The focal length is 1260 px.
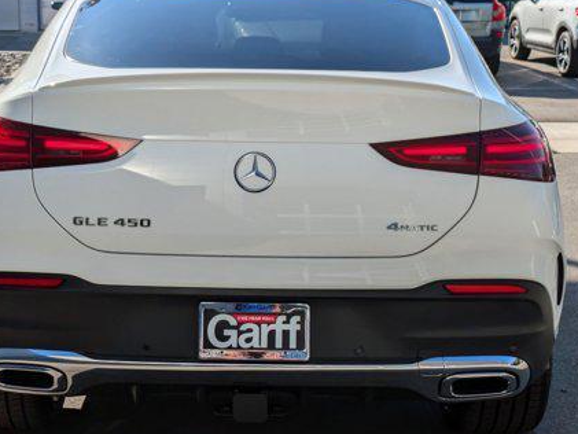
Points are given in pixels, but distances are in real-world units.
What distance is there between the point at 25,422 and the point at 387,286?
57.3 inches

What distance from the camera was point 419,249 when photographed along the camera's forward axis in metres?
3.68

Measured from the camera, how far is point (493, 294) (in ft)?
12.3

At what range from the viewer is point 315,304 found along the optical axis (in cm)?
366

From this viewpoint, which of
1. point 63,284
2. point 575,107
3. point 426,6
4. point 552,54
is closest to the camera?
point 63,284

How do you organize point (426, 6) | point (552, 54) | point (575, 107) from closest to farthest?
1. point (426, 6)
2. point (575, 107)
3. point (552, 54)

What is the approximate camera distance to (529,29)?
70.1 ft

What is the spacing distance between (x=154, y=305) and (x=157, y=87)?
0.64m

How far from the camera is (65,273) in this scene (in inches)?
144

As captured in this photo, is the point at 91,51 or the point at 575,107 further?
the point at 575,107

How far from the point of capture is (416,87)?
12.3 feet

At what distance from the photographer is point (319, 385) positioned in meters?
3.72

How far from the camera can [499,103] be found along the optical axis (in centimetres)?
385

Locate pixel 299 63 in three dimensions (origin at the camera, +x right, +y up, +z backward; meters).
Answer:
(0.04, 0.49, -4.03)

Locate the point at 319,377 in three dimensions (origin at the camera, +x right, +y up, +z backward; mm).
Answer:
(89, -471, -3708)

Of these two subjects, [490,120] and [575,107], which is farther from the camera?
[575,107]

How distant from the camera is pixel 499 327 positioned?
3744mm

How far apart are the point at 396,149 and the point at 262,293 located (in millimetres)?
571

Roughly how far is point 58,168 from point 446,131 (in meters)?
1.15

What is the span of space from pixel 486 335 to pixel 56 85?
4.84ft

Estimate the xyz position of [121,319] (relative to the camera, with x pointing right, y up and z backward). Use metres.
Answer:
(-0.49, -0.30, -3.66)

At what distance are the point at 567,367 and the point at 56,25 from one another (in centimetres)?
255
